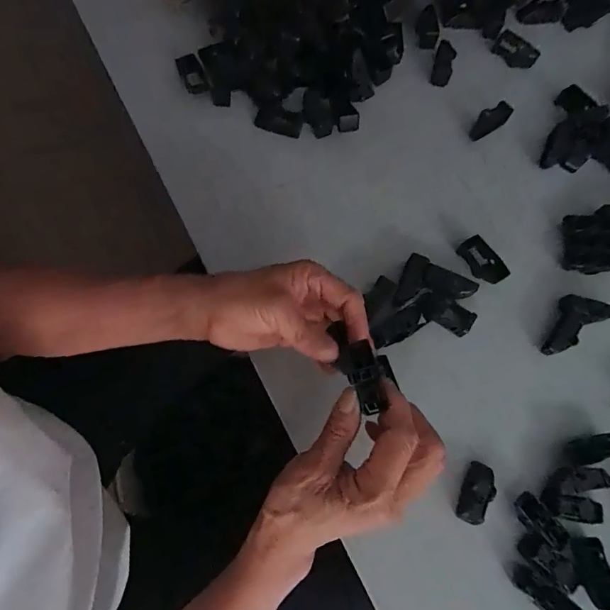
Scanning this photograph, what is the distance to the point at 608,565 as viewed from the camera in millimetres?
327

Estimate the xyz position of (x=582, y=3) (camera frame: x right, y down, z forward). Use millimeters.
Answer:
(340, -369, 526)

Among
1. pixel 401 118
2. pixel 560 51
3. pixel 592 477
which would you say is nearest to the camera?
pixel 592 477

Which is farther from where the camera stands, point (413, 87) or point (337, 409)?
point (413, 87)

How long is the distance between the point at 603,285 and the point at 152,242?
441mm

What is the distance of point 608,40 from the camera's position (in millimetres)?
516

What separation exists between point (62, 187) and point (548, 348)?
0.466 meters

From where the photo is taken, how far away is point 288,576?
0.281 m

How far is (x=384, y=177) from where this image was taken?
44.0cm

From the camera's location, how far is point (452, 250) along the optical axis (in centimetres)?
41.8

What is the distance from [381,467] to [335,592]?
0.272m

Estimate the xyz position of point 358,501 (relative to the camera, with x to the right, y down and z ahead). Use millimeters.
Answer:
(30, 110, 241)

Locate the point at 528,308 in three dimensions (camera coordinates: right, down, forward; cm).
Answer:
(21.3, 0.4, 40.8)

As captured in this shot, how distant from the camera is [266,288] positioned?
295mm

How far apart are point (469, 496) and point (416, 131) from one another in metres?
0.353

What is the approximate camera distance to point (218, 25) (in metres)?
0.468

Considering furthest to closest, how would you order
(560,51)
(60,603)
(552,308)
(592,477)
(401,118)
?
(560,51) > (401,118) > (552,308) > (592,477) > (60,603)

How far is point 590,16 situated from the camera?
525mm

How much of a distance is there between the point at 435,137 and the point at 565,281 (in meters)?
0.195

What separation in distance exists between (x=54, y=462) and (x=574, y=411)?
409 mm

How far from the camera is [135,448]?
0.542 metres

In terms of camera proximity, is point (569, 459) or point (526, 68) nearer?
point (569, 459)

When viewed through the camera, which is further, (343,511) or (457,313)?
(457,313)
